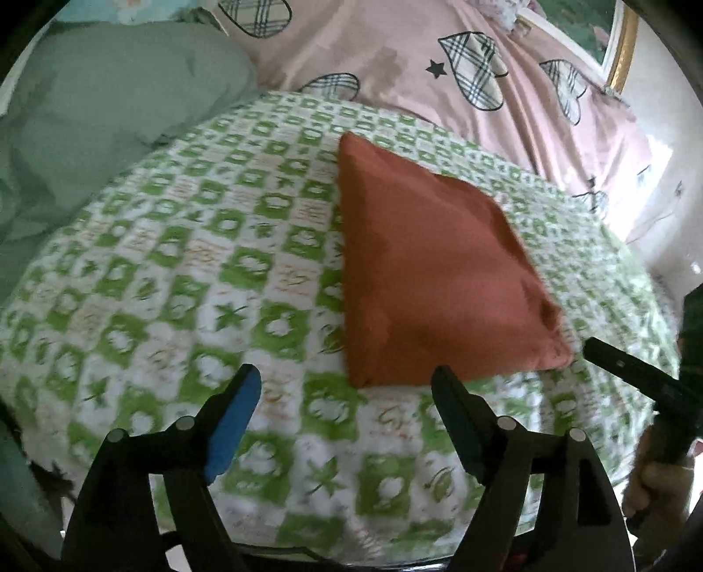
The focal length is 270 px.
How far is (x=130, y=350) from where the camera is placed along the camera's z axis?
143 millimetres

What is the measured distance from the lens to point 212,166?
29.5 cm

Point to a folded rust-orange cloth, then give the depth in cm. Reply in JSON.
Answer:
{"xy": [431, 273], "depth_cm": 20.8}

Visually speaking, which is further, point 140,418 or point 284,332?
point 284,332

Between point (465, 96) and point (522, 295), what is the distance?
487 millimetres

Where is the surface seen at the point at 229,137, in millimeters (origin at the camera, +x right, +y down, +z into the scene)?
(-185, -250, 348)

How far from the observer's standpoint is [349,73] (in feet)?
1.419

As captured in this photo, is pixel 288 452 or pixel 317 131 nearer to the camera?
pixel 288 452

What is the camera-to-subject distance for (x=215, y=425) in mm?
71

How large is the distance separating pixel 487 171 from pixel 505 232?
0.286m

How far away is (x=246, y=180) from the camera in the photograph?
0.287 meters

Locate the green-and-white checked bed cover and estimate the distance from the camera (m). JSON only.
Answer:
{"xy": [184, 273], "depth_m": 0.194}

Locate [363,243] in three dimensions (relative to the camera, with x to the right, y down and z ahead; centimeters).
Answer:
(1.3, -4.1, 20.9)

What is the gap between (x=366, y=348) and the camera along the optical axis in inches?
6.70

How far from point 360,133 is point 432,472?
19.06 inches

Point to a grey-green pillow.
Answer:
(88, 131)

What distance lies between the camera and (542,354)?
19.8 cm

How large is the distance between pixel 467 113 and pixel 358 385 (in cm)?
61.8

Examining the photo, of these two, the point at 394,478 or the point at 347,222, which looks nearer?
the point at 394,478

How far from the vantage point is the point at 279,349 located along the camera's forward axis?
0.177m
